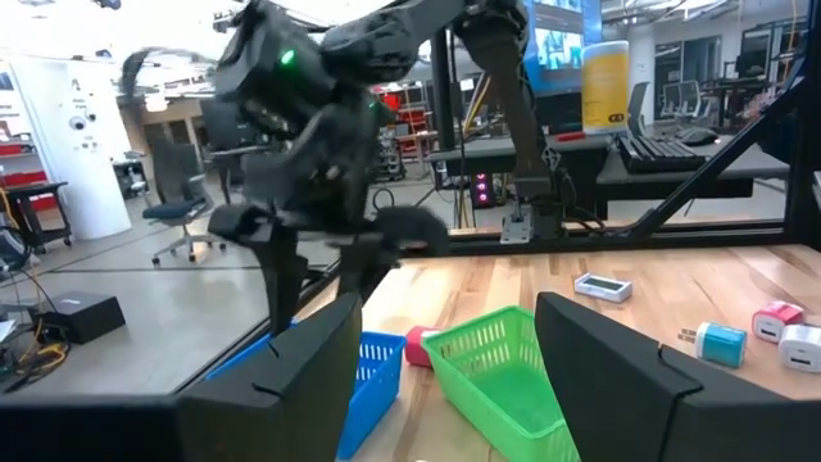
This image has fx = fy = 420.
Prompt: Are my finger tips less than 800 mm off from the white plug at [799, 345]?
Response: Yes

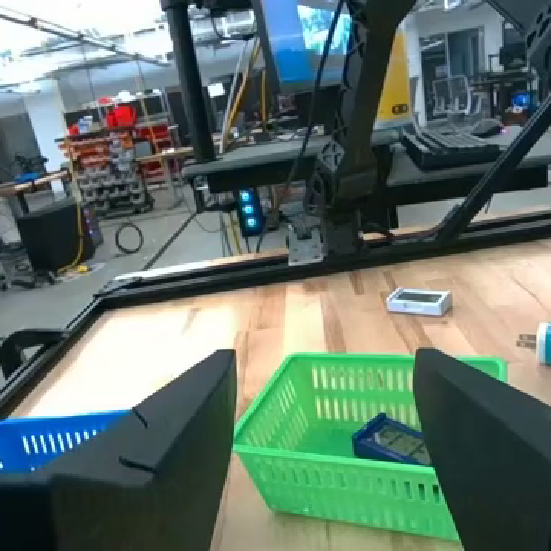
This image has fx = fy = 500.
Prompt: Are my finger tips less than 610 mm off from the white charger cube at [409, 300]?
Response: Yes

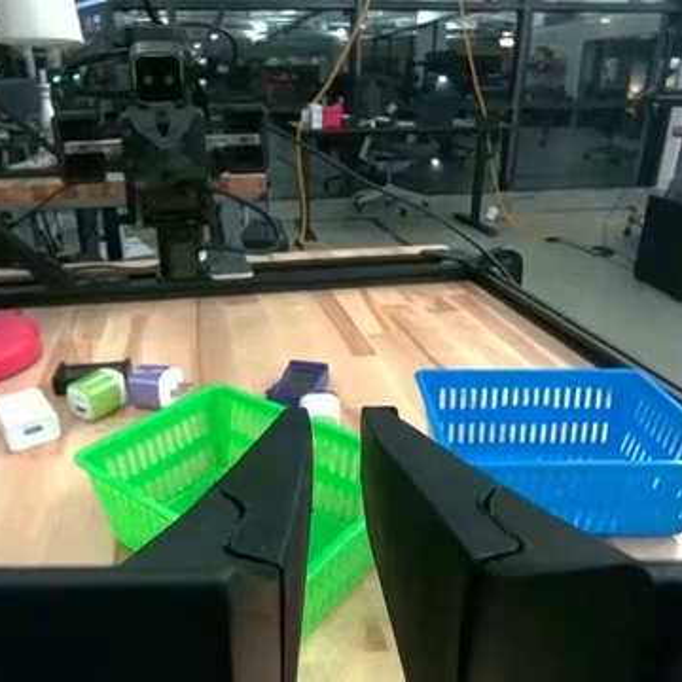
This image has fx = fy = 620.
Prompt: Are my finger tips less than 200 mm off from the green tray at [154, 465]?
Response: No

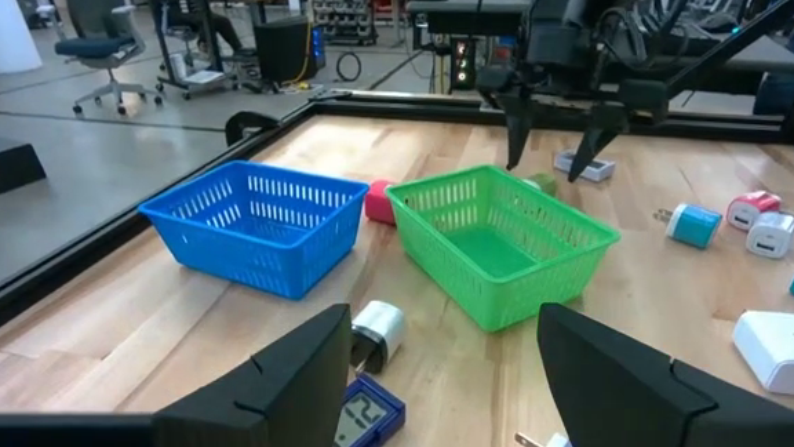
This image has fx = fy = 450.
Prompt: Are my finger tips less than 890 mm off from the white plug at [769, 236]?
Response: Yes

